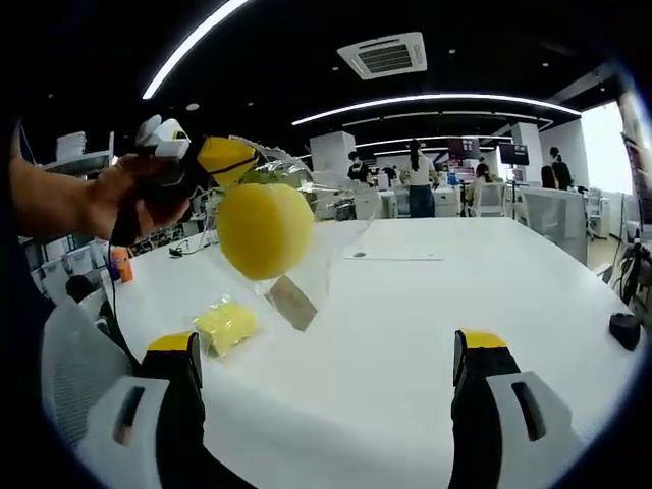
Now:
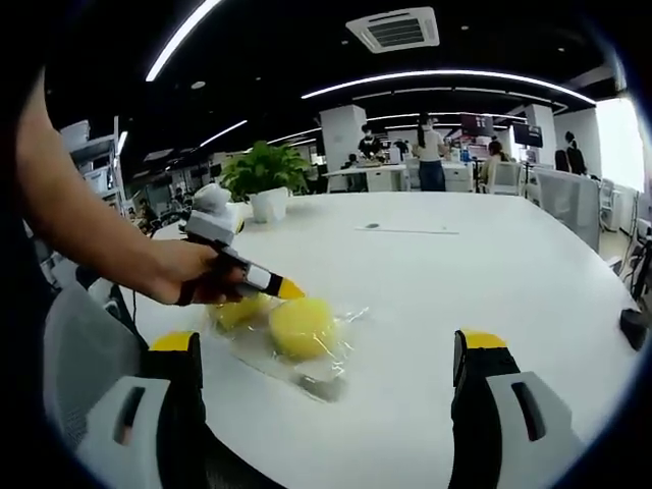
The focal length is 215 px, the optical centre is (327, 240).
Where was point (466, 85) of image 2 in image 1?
[452, 108]
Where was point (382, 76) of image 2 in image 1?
[371, 103]
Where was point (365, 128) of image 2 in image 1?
[352, 156]
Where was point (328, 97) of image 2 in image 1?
[318, 123]
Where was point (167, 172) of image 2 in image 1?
hidden
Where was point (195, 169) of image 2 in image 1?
hidden
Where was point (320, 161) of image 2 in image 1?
[309, 188]
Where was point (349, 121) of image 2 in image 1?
[339, 148]
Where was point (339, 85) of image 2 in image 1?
[329, 111]
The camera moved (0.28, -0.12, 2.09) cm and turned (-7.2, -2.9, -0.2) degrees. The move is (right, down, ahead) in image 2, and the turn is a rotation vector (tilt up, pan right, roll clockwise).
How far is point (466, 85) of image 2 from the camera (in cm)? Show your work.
Same point in image 1: (452, 108)
Lens distortion: too large to triangulate
Depth by eye ≈ 307.9 cm
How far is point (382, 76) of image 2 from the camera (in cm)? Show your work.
Same point in image 1: (371, 103)
Lens distortion: too large to triangulate
Depth by eye ≈ 297.3 cm
